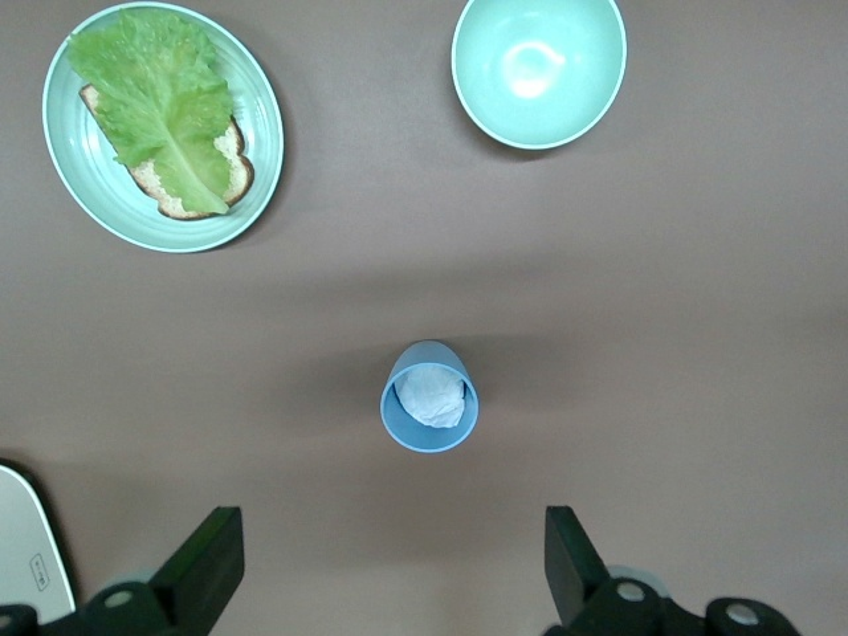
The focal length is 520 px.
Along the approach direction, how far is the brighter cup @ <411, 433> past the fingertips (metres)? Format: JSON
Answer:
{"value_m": 0.275}
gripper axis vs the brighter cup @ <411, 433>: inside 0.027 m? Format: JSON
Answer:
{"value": false}
